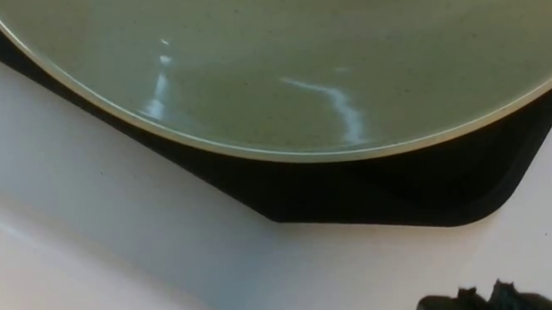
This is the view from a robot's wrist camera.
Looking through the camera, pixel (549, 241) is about 29 cm away.
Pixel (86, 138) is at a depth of 27 cm.
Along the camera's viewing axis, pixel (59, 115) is 27 cm out.
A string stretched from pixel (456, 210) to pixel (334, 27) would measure 8 cm.
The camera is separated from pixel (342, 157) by 20 cm.
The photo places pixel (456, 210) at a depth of 28 cm.
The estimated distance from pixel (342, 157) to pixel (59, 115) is 12 cm.
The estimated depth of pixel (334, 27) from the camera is 25 cm.
